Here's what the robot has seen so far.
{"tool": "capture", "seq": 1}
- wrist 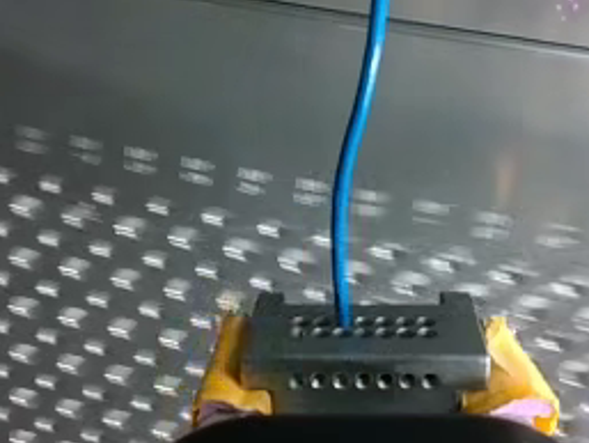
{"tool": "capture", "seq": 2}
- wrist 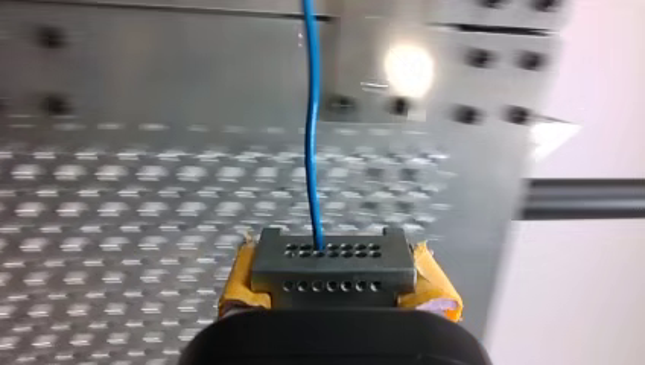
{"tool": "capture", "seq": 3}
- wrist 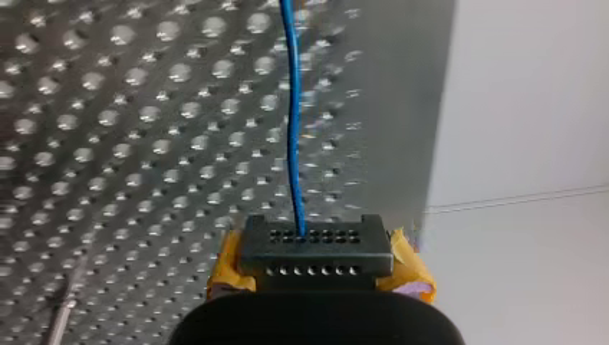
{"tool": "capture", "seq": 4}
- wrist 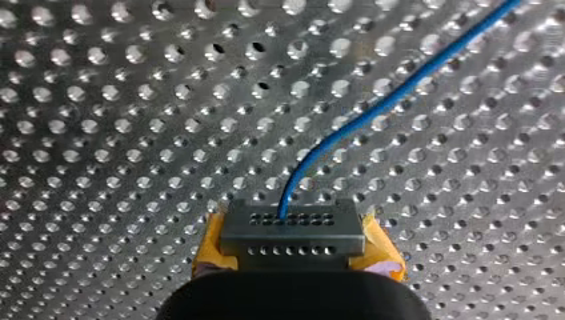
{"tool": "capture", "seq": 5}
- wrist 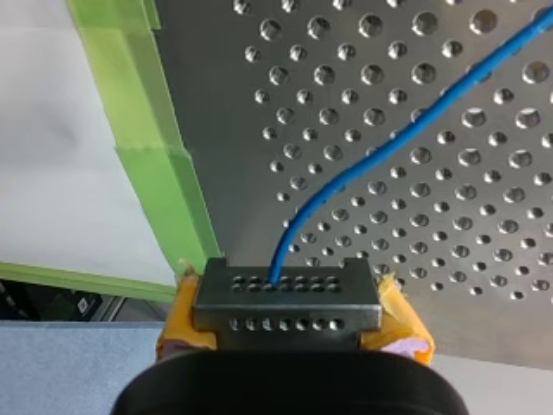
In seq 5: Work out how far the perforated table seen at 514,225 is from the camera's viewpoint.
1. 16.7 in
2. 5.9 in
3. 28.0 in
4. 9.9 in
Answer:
4. 9.9 in
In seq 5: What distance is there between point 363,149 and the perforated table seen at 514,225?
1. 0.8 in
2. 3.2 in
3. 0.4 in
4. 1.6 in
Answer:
2. 3.2 in
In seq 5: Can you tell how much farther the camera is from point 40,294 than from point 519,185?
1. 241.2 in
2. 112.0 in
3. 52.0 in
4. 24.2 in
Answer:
4. 24.2 in
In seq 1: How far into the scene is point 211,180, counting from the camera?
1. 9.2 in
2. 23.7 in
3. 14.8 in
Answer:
1. 9.2 in
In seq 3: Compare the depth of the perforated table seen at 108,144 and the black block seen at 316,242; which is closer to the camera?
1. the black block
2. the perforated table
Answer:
1. the black block
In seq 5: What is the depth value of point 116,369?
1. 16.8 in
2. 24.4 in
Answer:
1. 16.8 in
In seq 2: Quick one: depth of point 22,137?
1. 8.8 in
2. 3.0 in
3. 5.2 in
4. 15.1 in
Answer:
1. 8.8 in
